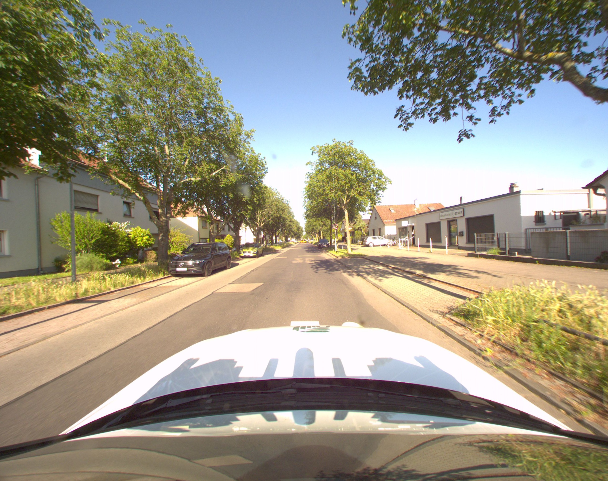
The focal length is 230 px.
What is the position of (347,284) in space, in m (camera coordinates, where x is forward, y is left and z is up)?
(7.82, -1.36, -1.54)

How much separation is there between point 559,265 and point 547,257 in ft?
5.29

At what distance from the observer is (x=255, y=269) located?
41.5 ft

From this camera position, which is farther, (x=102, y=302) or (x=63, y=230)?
(x=63, y=230)

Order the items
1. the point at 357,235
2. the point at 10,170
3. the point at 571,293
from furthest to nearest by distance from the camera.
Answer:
the point at 357,235, the point at 10,170, the point at 571,293

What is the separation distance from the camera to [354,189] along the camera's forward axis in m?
20.1

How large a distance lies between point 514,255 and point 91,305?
17.8m

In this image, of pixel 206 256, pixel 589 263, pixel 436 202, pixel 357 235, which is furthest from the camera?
pixel 357 235

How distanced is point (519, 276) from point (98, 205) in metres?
25.7

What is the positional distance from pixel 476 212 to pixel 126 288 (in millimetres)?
20557

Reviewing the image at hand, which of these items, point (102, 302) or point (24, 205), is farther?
point (24, 205)

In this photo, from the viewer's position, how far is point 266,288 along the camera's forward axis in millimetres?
7159

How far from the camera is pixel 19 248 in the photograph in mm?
12513

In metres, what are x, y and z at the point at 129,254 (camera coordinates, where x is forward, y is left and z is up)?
(17.92, 14.07, -1.20)

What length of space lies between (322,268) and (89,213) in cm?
1801

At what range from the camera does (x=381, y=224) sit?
117 feet

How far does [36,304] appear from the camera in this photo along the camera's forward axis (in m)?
5.99

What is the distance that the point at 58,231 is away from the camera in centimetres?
1359

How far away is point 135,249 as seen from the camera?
21567 millimetres

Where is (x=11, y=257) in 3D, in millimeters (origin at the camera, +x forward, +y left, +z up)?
(12139, 15836, -996)

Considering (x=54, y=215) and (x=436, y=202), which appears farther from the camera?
(x=436, y=202)

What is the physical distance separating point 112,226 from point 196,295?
15.2 metres

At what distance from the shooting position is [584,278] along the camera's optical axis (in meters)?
6.17
